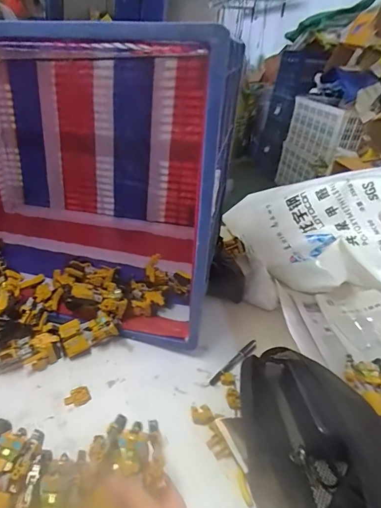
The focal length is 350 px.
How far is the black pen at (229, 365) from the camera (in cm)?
59.4
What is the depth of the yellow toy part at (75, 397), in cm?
51.7
